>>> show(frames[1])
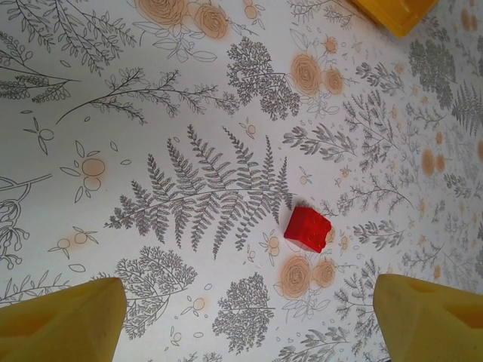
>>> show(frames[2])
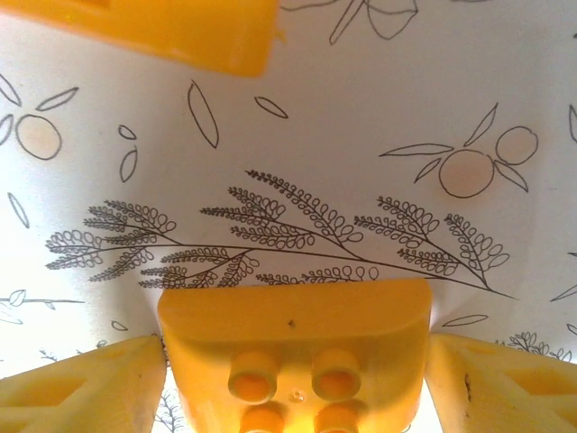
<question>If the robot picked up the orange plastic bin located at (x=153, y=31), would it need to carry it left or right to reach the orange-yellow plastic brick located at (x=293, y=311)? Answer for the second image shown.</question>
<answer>right</answer>
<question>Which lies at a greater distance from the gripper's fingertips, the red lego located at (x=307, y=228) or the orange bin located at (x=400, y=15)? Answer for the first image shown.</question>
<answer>the orange bin</answer>
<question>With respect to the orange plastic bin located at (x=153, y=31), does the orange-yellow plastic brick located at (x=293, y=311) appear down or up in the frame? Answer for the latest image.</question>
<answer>down</answer>
